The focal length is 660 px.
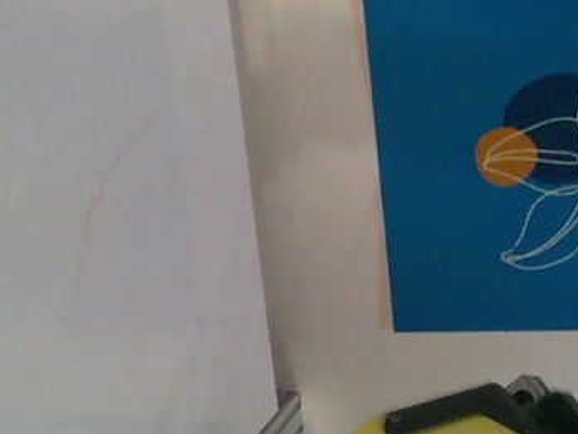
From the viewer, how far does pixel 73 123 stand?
43.0 centimetres

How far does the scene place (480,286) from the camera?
728mm

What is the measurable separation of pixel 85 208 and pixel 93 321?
0.077 m

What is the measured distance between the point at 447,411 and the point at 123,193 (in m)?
0.385

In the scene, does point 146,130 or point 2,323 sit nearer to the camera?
point 2,323

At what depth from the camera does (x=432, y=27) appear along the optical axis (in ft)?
2.320

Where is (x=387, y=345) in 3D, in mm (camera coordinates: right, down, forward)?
(114, 149, 768)

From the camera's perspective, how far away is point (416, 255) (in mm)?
744

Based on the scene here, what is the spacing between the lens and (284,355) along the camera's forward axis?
2.650 feet

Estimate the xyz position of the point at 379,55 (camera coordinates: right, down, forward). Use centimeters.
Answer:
(9.8, -17.5, 72.6)

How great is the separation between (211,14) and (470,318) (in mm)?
427

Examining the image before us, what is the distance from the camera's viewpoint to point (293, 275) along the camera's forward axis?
78.8cm

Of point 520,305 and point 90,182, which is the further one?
point 520,305

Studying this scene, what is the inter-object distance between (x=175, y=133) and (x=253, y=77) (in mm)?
232

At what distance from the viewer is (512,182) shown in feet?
2.310

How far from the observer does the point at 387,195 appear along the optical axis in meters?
0.744

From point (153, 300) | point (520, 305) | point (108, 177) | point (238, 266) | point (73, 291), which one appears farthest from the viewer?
point (520, 305)

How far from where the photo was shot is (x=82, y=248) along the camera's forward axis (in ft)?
1.403

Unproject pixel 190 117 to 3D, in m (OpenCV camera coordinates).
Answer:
(-0.090, -0.090, 0.591)

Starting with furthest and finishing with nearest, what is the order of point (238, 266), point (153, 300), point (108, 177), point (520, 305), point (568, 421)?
1. point (520, 305)
2. point (238, 266)
3. point (153, 300)
4. point (108, 177)
5. point (568, 421)

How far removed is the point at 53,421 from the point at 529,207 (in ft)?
1.713

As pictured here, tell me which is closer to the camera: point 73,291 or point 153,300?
point 73,291

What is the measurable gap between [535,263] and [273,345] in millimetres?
317
